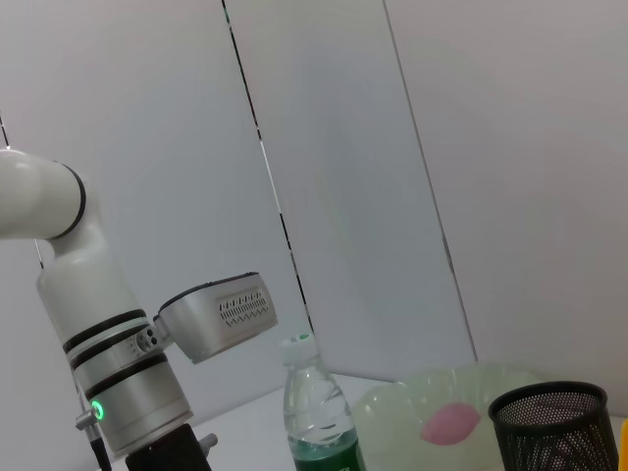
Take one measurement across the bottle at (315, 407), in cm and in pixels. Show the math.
True span ≈ 5.3 cm
Opposite edges: (285, 415), (345, 400)
Apparent span = √((345 − 285)² + (415 − 400)²) = 62 px
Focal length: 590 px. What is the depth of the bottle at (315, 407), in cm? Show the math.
Distance from the camera = focal length × true span ÷ apparent span = 590 × 5.3 ÷ 62 = 50.4 cm
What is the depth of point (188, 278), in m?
0.999
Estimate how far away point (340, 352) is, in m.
1.038
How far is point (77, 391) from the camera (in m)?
0.919
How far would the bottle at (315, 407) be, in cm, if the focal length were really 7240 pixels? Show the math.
Distance from the camera = focal length × true span ÷ apparent span = 7240 × 5.3 ÷ 62 = 618.9 cm
